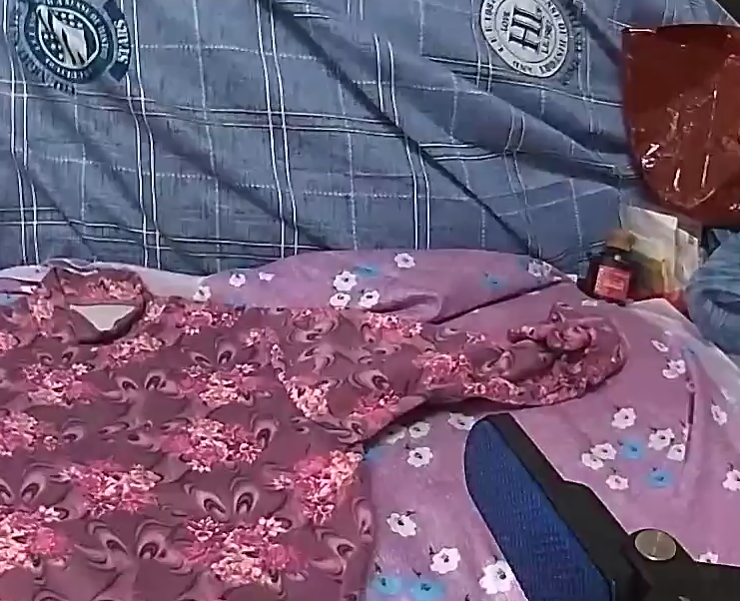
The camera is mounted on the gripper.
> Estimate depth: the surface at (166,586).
I'd say 0.328 m.
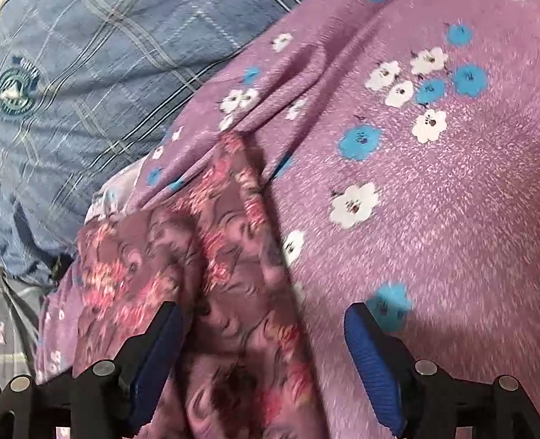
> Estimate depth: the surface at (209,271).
I'd say 0.181 m.
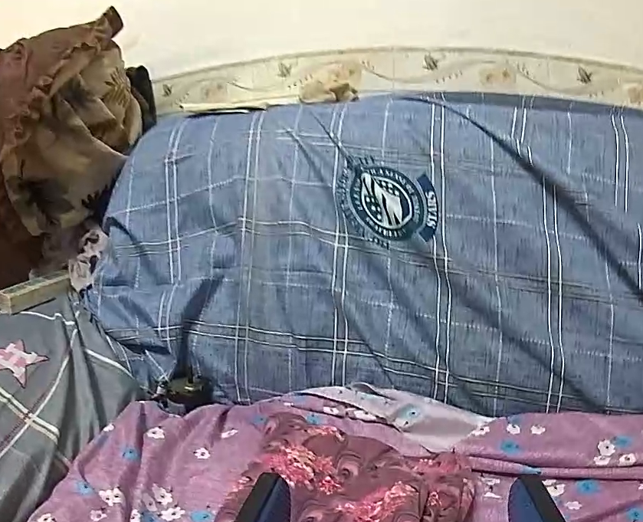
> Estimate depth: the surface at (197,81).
I'd say 1.013 m.
